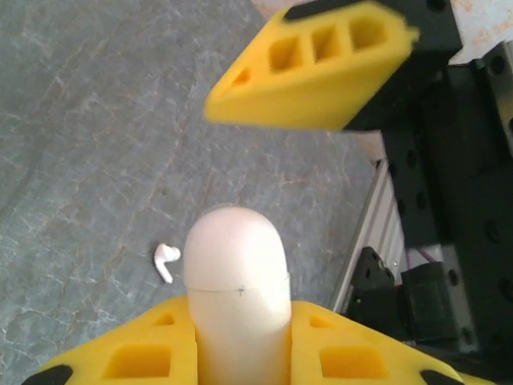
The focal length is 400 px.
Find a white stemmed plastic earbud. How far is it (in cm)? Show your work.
Pixel: (166, 253)
Edges: (160, 275), (170, 246)
Size in pixels = √((170 − 160)² + (275 − 246)²) = 31 px
Physical size ≈ 2.5 cm
Distance from the camera = focal length × physical size / size in pixels = 400 × 2.5 / 31 = 32.3 cm
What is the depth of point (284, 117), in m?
0.143
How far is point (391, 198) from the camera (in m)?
0.666
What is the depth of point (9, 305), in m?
0.256
